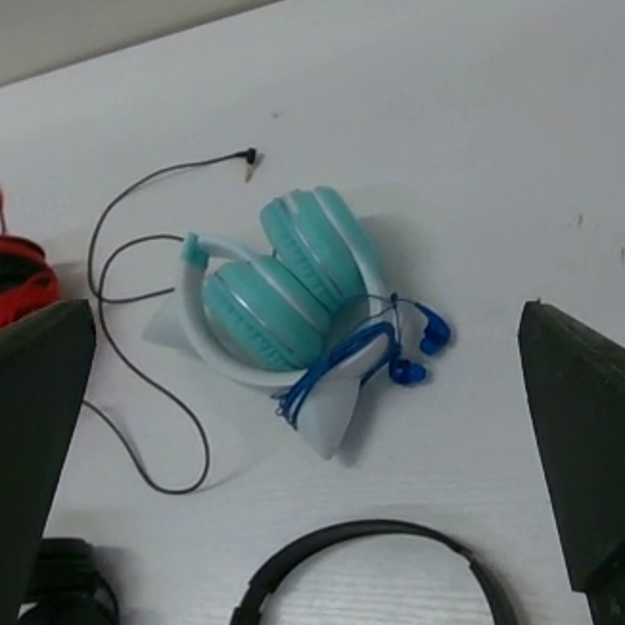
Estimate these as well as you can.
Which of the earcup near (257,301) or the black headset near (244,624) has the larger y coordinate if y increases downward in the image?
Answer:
The black headset.
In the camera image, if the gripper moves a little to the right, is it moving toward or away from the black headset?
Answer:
Away from.
